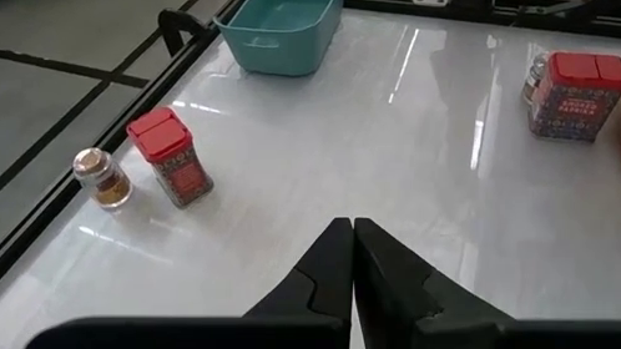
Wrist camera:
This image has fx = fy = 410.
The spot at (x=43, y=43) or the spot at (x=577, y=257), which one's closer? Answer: The spot at (x=577, y=257) is the nearer one.
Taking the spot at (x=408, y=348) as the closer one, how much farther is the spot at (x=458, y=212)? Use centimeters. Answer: Approximately 32.8 cm.
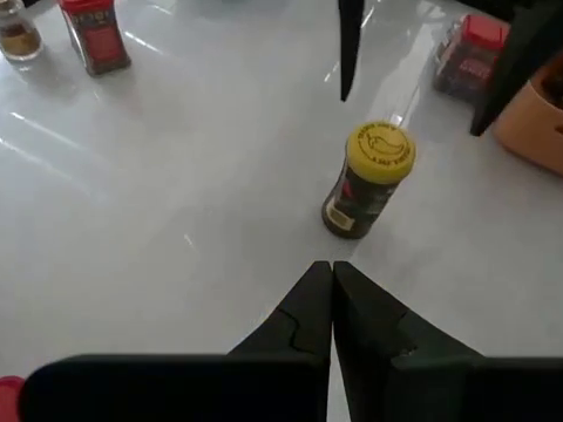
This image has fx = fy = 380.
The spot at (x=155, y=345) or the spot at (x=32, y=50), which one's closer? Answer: The spot at (x=155, y=345) is the nearer one.
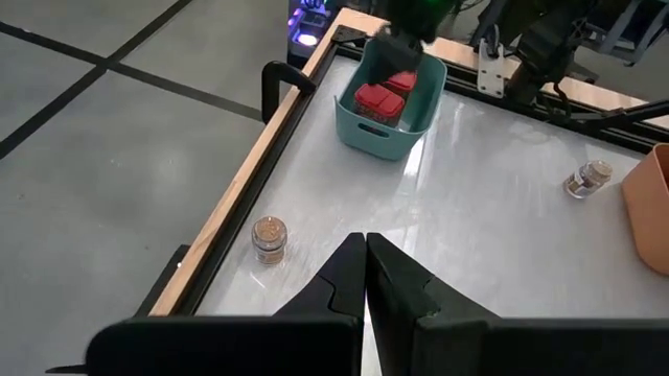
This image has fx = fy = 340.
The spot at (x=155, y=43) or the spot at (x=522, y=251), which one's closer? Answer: The spot at (x=522, y=251) is the nearer one.
